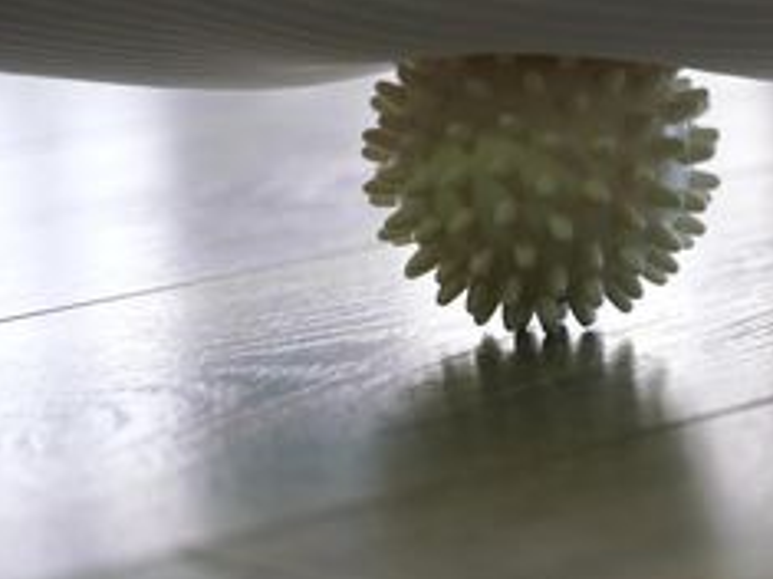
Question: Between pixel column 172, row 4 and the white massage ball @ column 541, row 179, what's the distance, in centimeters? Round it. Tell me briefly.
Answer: It's about 9 centimetres.

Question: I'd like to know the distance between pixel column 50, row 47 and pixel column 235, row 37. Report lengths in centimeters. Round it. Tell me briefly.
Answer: I get 4 centimetres.

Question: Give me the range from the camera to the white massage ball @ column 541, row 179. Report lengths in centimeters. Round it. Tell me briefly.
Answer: Somewhere near 103 centimetres.

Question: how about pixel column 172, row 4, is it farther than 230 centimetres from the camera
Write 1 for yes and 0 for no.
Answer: 0

